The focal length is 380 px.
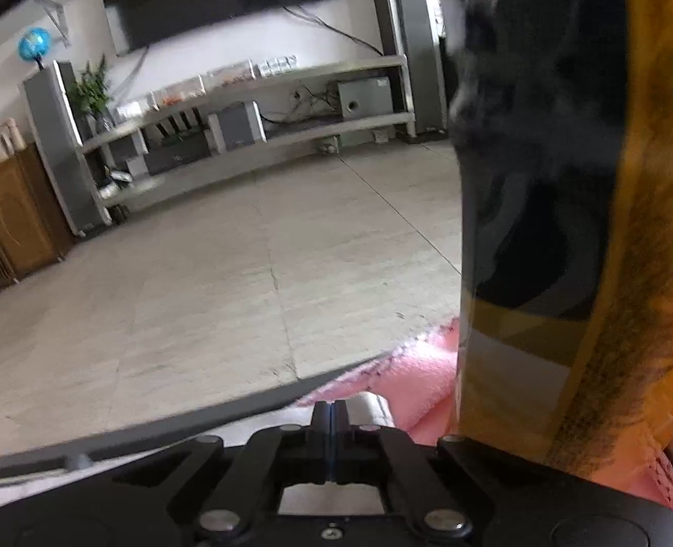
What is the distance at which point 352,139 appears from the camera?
1948 millimetres

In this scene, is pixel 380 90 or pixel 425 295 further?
pixel 380 90

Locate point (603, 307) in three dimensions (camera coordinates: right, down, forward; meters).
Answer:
(0.044, 0.004, 0.052)

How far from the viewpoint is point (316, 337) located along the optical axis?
79.6 centimetres

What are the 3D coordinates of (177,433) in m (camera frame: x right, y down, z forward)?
(-0.086, 0.084, 0.180)

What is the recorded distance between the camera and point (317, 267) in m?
1.038

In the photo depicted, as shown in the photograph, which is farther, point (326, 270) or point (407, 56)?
point (407, 56)

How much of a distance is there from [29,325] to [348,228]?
1.235 meters

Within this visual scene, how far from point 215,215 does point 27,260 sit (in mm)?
1076

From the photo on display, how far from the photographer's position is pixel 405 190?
140.7 centimetres

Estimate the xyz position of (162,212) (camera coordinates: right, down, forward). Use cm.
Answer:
(-83.9, -31.4, 171.8)

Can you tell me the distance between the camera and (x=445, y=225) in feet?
3.705

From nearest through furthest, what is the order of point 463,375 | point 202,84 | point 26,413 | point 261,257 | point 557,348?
point 557,348 → point 463,375 → point 26,413 → point 261,257 → point 202,84

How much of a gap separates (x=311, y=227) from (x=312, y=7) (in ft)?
4.129

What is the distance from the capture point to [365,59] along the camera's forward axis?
1.636 meters

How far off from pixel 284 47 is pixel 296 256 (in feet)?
4.047

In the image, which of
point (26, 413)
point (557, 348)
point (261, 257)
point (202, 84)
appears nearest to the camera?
point (557, 348)

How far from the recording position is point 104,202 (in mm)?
1633

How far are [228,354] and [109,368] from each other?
0.334 m

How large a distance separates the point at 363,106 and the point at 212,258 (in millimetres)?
1102

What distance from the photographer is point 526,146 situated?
0.053 metres

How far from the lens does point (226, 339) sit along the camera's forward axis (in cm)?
83.7

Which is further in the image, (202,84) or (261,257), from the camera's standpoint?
(202,84)
